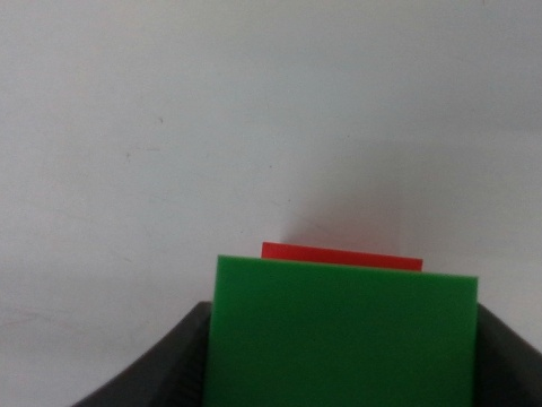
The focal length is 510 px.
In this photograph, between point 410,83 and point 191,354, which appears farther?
point 410,83

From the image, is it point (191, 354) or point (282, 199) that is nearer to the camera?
point (191, 354)

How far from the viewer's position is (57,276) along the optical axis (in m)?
0.207

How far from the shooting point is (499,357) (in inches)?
3.47

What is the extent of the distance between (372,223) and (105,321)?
4.37 inches

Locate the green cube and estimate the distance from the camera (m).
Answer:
(342,334), 0.095 m

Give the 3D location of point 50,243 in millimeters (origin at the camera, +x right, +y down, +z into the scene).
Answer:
(-88, 16, 210)

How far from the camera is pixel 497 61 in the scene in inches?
8.18

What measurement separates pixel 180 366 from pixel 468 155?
156 mm

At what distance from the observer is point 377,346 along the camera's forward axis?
0.311 feet

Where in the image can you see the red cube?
(340, 258)

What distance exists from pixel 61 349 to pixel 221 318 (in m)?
0.131

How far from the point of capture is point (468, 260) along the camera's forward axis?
195mm

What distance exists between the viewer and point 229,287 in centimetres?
9.9

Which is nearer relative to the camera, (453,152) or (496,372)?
(496,372)

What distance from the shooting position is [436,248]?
0.647ft

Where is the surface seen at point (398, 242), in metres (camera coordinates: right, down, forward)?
(0.050, 0.015, 0.199)

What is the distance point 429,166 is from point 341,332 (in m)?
0.125

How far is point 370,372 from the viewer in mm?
94
